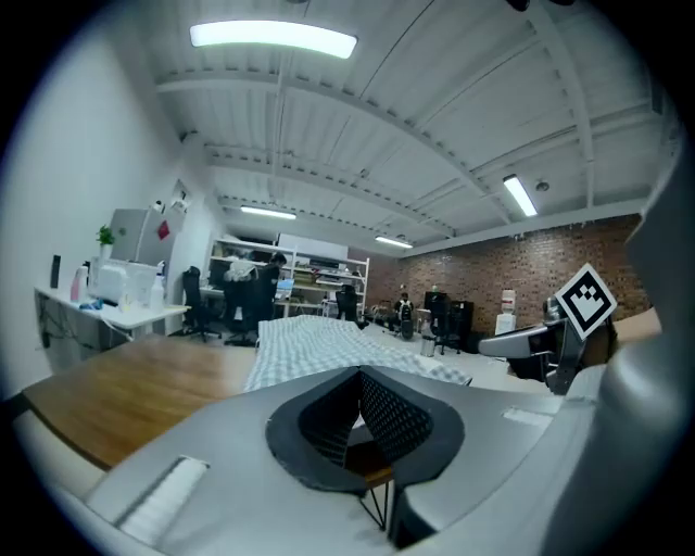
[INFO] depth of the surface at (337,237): 14.8 ft
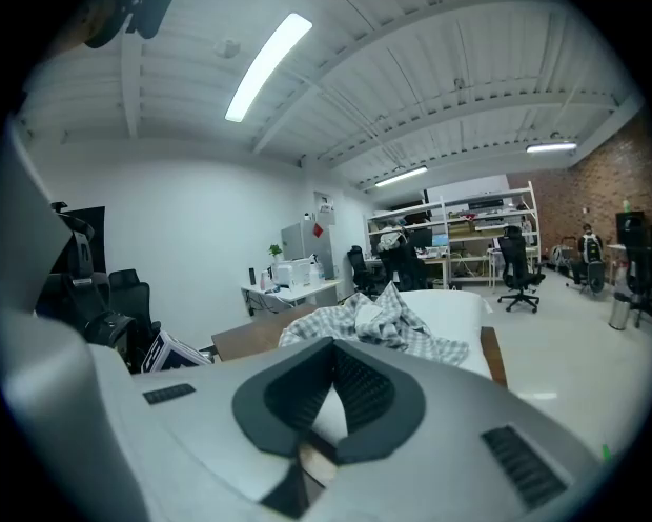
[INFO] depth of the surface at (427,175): 10.2 ft
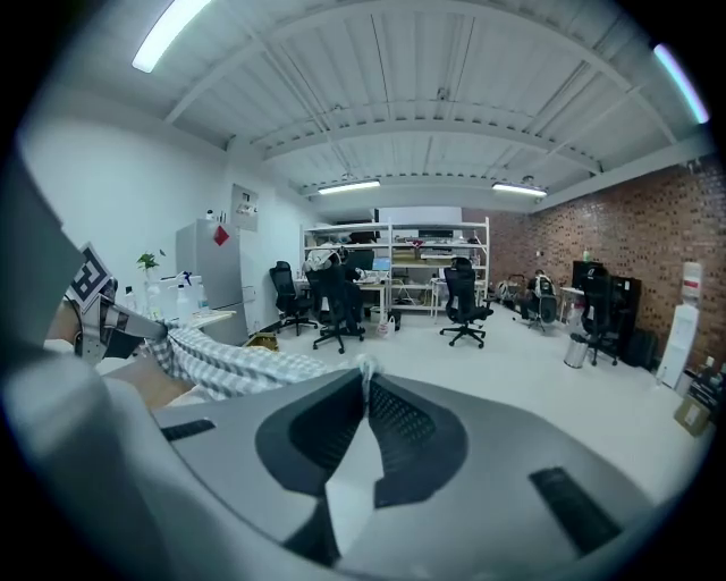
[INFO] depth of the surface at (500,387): 3.8 ft
